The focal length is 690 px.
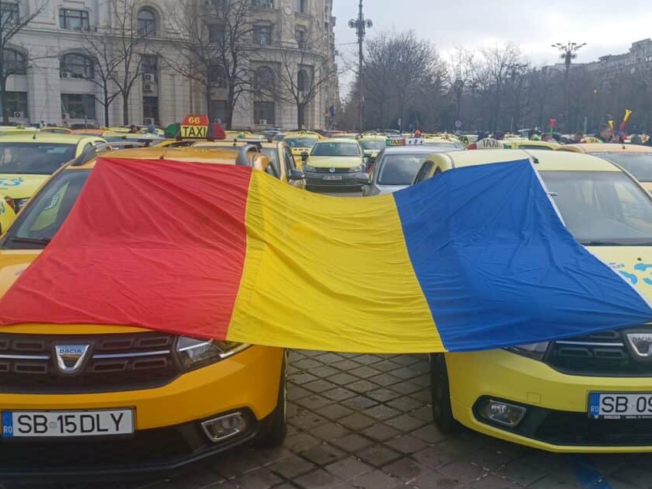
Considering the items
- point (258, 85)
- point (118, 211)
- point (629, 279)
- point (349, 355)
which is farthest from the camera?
point (258, 85)

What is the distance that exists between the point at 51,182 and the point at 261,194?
165 centimetres

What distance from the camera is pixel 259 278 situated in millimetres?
4294

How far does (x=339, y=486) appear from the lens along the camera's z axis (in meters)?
3.88

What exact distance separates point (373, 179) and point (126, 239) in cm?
674

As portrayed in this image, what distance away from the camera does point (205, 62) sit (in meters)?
42.1

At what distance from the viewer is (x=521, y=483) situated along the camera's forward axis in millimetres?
3857

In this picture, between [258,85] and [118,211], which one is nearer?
[118,211]

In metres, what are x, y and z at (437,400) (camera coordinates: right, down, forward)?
(0.74, 1.03, 4.49)

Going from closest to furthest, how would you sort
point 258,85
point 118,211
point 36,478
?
point 36,478 → point 118,211 → point 258,85

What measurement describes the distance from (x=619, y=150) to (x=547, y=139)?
16.2 m

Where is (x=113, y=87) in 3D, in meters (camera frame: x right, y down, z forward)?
(-18.88, -13.99, 62.69)

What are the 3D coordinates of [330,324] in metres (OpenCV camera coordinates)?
(0.03, 0.47, 4.06)

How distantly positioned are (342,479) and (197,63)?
52.2 metres

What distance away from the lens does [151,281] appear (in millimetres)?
3974

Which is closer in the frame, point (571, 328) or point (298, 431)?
point (571, 328)

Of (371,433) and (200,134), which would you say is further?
(200,134)

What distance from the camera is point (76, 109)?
6244 centimetres

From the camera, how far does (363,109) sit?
6050 centimetres

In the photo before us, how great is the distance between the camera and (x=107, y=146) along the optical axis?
7086 mm

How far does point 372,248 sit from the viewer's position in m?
5.38

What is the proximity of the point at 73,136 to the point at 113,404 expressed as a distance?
10.2 meters

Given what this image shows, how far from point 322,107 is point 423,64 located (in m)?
19.4
